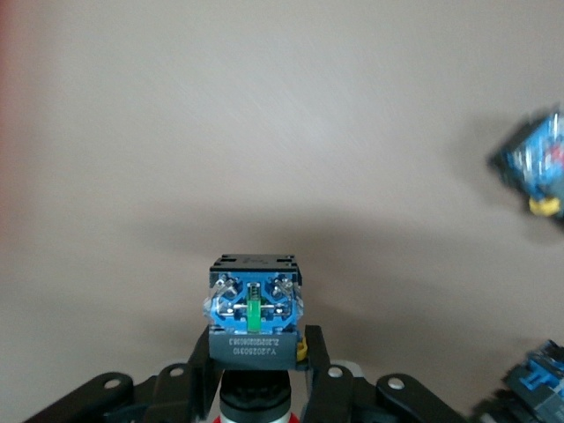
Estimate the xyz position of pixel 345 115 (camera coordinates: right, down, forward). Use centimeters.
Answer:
(3.5, -5.8, 19.8)

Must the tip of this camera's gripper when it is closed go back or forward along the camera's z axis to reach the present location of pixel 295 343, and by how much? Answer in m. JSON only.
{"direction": "back", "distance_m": 0.036}

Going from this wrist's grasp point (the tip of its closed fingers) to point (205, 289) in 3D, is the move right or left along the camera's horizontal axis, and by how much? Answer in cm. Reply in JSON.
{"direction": "left", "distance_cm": 4.0}

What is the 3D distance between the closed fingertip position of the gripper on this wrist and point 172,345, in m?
0.090

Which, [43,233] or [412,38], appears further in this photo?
[43,233]

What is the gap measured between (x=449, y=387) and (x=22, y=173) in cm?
30.4

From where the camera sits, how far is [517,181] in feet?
0.612

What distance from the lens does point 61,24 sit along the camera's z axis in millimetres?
201

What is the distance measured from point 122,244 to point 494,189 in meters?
0.230

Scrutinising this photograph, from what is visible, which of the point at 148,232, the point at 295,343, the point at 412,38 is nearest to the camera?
the point at 295,343

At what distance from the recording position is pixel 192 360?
0.416 feet

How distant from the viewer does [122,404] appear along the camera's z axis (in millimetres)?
105

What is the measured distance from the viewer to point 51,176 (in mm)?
214

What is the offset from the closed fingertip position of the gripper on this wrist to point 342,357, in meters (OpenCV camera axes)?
(0.047, 0.028, 0.053)

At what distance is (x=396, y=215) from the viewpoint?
0.669 feet

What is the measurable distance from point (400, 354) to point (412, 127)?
140 millimetres

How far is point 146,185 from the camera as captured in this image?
0.211m

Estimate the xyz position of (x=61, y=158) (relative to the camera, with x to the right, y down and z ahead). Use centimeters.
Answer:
(-14.0, -3.6, 21.2)

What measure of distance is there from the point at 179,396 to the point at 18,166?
198 mm

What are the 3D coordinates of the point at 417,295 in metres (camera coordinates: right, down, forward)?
(0.082, 0.049, 0.209)

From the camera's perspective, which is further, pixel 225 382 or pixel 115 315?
pixel 115 315

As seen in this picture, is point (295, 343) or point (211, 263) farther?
point (211, 263)

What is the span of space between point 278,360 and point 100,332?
0.157 metres

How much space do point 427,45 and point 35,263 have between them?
27.7cm

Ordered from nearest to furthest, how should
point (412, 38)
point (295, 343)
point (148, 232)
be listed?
point (295, 343), point (412, 38), point (148, 232)

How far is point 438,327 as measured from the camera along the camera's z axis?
0.211 m

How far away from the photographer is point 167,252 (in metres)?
0.216
